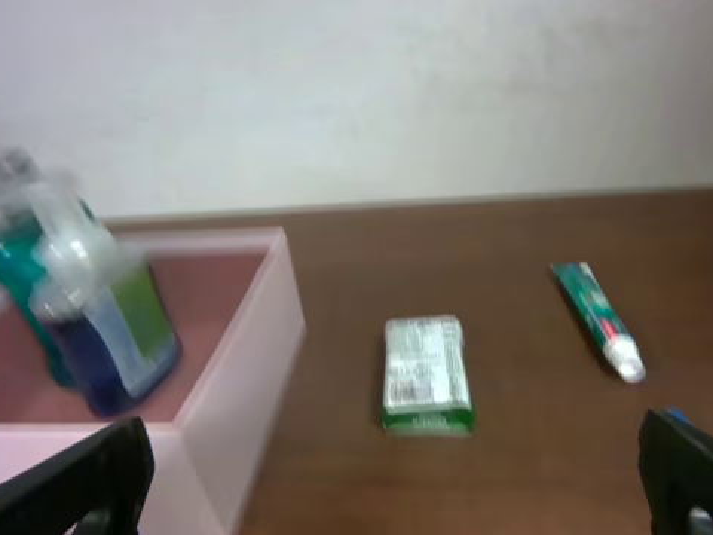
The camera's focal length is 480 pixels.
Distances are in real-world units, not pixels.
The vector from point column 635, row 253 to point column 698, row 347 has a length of 0.140 m.
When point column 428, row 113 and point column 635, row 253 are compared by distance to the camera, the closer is point column 635, row 253.
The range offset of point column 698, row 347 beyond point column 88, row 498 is 0.259 m.
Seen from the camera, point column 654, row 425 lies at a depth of 0.083 m.
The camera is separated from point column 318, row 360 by 0.379 m.
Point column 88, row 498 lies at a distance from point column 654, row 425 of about 0.098 m.
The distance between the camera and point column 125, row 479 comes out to 0.090 m.
